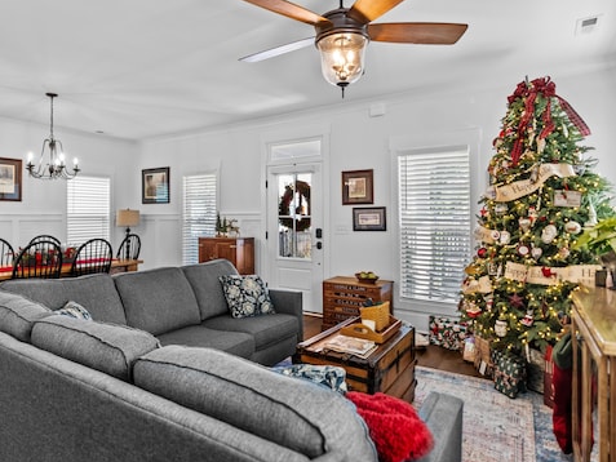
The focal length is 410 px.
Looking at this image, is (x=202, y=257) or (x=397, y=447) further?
(x=202, y=257)

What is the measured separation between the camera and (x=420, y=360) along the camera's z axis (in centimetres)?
390

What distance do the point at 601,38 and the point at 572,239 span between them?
66.0 inches

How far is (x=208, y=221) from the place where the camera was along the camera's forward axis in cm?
640

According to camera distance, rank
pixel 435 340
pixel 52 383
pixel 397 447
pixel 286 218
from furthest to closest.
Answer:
pixel 286 218 > pixel 435 340 > pixel 52 383 > pixel 397 447

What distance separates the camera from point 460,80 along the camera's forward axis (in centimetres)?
441

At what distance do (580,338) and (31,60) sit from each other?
14.6 ft

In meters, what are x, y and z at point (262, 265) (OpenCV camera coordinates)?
(-0.66, 0.49, 5.84)

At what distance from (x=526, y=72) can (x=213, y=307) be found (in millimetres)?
3706

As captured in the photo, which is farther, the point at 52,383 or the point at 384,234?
the point at 384,234

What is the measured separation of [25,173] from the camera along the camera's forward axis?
5562mm

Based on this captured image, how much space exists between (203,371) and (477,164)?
407 cm

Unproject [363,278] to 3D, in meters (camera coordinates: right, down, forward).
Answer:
(0.58, 0.51, 4.54)

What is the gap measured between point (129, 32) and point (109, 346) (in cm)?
273

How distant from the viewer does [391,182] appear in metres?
4.86

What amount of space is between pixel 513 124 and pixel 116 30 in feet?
10.3

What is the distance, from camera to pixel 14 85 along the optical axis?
410 centimetres

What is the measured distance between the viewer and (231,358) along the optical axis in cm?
116

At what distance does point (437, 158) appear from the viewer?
15.2 ft

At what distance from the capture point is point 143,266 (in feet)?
22.9

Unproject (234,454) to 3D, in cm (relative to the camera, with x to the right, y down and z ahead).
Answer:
(-15, 45, 81)

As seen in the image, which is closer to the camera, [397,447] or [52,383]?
[397,447]

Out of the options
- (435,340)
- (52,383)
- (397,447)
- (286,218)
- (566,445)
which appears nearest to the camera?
(397,447)
